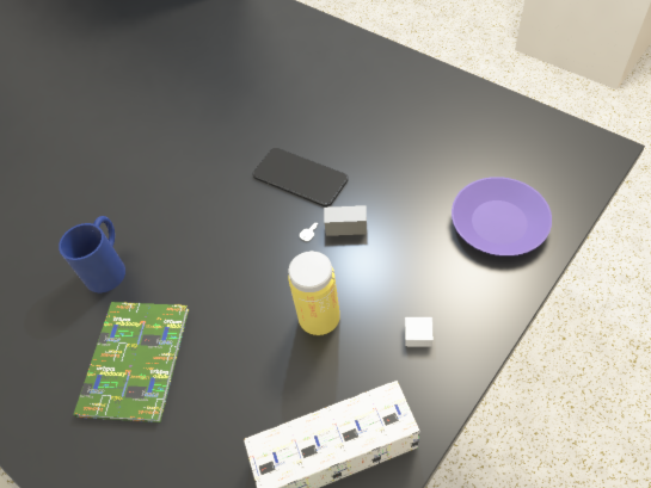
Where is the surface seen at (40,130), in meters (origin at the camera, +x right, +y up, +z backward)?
(-0.553, 0.220, -1.214)

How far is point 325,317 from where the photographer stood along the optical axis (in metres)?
0.87

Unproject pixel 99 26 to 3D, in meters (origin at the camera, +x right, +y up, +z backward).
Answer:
(-0.504, 0.486, -1.391)

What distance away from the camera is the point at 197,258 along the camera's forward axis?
1.01 metres

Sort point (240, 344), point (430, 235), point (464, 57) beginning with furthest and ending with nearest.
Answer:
point (464, 57)
point (430, 235)
point (240, 344)

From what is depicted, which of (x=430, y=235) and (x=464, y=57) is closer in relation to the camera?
(x=430, y=235)

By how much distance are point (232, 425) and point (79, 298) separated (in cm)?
33.4

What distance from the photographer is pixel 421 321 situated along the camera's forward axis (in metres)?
0.89

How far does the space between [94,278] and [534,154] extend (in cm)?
75.6

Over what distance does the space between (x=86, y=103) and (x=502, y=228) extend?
0.84m

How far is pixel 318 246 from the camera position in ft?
3.30

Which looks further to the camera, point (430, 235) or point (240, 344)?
point (430, 235)

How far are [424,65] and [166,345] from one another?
0.73m

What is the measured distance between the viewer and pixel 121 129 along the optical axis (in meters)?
1.20

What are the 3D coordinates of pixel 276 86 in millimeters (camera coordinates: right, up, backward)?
(-97, 313, -1232)

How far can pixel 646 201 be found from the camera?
2139 millimetres

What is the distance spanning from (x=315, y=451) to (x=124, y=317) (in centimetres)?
37.5

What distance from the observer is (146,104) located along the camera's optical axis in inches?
48.53

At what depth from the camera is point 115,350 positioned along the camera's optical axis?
918mm

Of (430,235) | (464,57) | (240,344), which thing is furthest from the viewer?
(464,57)

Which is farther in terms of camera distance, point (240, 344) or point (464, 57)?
point (464, 57)

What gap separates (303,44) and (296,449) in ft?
2.81

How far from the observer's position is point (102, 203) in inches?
43.15
